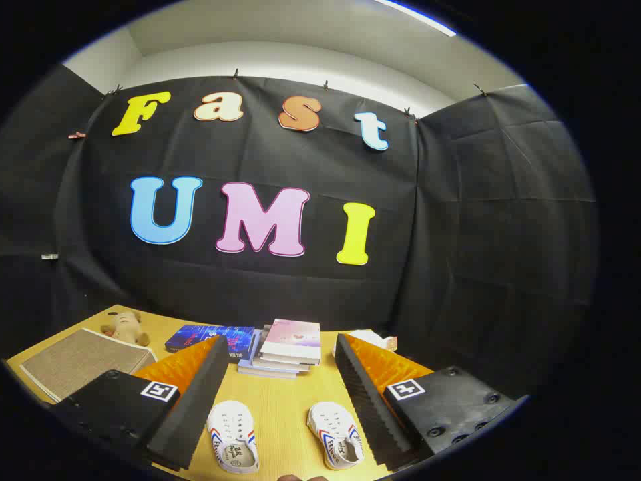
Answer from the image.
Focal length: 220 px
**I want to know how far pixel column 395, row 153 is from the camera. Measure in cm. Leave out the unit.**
104.2

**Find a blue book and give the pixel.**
column 205, row 332

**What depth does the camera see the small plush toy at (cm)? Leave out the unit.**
42.6

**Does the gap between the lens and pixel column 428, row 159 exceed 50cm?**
Yes.

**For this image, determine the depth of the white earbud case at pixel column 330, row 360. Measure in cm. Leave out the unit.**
No white earbud case visible.

